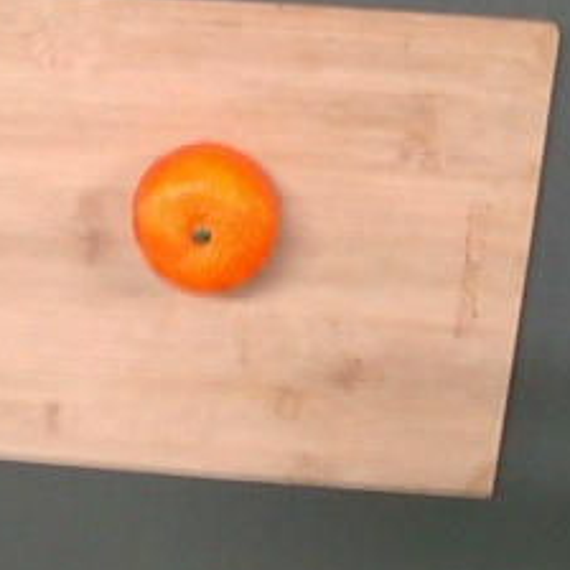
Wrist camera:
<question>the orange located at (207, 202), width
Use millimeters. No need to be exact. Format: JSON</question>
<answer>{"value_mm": 64}</answer>
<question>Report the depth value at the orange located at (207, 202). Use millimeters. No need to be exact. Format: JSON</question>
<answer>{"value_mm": 428}</answer>
